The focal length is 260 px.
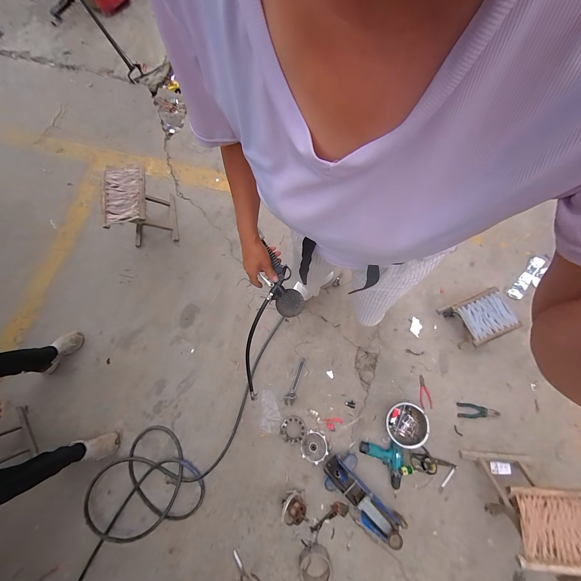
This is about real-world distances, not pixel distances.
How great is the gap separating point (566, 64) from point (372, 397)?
1.333m

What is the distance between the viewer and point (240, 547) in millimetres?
1137

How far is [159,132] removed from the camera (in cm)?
174.2

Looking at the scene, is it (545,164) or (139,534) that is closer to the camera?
(545,164)

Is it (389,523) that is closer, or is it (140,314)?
(389,523)

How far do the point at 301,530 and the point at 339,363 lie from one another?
73.9 cm

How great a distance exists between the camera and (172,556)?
111.5 cm

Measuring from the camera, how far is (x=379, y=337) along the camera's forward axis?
1.322 meters

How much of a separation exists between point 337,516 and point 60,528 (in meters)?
1.208

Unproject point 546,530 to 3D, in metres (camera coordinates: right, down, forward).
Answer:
(0.874, 0.821, 0.873)

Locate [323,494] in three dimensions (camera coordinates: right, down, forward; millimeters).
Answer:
(149, 918, 1152)

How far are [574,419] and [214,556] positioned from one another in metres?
1.716

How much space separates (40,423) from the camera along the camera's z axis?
1165 mm

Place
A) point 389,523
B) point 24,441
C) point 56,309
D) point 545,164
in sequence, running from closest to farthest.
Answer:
point 545,164, point 389,523, point 24,441, point 56,309

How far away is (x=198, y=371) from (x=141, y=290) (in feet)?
1.824

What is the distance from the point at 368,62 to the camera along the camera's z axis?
148 millimetres

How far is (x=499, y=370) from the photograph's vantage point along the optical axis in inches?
48.23

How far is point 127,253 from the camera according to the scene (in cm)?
151.3

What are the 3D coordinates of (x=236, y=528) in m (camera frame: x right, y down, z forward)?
(-0.242, 1.070, 1.151)

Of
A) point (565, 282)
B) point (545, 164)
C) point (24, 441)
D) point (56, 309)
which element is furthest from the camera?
point (56, 309)

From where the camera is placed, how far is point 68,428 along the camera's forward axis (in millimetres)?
1175

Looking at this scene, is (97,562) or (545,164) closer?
(545,164)

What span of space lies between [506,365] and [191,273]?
5.499 feet
